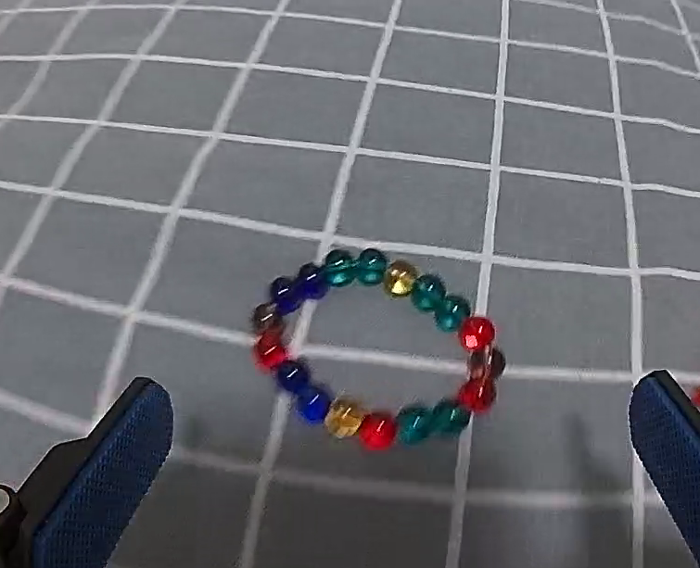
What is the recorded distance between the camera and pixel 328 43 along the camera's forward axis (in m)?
0.22

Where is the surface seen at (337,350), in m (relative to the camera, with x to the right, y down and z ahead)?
(-0.004, 0.019, 0.158)

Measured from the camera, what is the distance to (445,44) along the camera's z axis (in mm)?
221

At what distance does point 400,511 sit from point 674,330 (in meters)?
0.10

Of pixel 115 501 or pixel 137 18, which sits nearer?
pixel 115 501

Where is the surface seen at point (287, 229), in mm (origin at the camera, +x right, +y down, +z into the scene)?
(-19, -17, 176)

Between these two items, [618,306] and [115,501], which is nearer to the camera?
[115,501]

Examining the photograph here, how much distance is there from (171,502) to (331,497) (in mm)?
42

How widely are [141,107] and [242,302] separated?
9.5 cm

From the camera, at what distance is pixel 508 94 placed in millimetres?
208

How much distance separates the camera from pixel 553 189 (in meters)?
0.18

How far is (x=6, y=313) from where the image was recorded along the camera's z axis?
0.16 m

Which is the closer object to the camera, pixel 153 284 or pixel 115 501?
pixel 115 501

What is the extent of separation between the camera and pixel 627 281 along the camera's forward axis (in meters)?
0.17

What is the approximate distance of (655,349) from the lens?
155 millimetres

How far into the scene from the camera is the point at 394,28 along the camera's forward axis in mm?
226

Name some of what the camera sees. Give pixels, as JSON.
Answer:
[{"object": "beaded bracelet", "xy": [378, 350]}]

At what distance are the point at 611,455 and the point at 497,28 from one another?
18.4 centimetres
